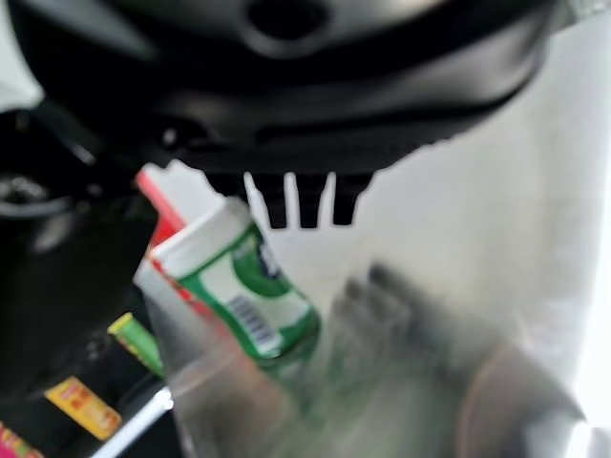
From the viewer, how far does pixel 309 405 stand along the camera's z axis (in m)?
0.11

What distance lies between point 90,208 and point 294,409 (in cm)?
10.0

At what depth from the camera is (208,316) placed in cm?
26.7

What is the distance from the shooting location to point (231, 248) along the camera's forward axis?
0.16 meters

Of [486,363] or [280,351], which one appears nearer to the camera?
[486,363]

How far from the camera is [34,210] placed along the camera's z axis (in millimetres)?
71

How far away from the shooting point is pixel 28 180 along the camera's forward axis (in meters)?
0.07

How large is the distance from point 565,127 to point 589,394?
0.511 ft

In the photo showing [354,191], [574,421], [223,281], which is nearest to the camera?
[574,421]

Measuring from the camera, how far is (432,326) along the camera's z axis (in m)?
0.11

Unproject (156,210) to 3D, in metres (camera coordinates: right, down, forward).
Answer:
(-0.047, -0.009, 0.092)

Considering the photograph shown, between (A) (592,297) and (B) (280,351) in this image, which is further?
(B) (280,351)

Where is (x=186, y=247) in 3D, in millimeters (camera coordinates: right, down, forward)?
(-64, 5, 156)

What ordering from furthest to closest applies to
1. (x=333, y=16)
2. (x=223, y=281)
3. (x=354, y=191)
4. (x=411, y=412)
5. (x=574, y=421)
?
(x=223, y=281)
(x=354, y=191)
(x=411, y=412)
(x=574, y=421)
(x=333, y=16)

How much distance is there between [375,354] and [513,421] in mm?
48

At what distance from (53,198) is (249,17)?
2.64 inches

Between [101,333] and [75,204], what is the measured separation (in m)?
0.06

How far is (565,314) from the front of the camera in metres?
0.08

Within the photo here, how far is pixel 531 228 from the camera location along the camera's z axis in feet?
0.38

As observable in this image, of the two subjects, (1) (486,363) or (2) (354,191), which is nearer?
(1) (486,363)

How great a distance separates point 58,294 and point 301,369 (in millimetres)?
95

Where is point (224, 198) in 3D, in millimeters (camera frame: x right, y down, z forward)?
(-44, -22, 158)

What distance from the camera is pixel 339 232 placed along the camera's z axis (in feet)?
0.78
